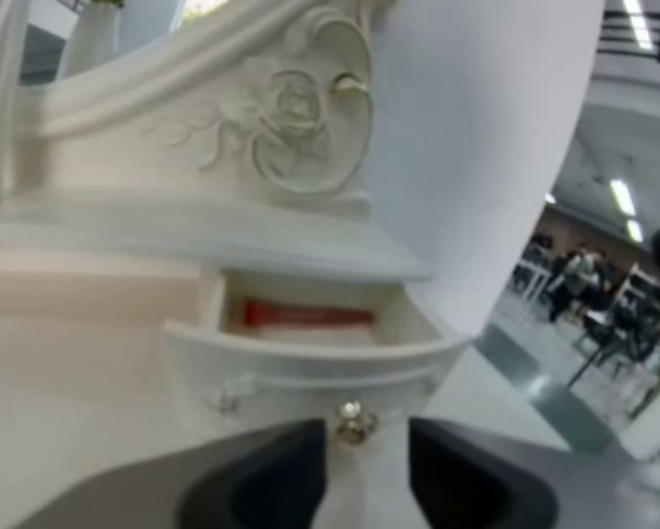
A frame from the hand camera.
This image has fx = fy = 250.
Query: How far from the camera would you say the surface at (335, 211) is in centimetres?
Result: 28.3 cm
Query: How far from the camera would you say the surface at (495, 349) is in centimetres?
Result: 196.4 cm
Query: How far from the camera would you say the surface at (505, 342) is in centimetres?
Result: 208.8 cm
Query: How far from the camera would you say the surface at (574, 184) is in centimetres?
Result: 304.5 cm
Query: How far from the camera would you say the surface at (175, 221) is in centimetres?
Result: 16.2 cm
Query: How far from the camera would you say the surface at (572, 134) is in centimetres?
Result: 39.1 cm
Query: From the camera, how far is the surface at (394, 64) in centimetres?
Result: 26.0 cm
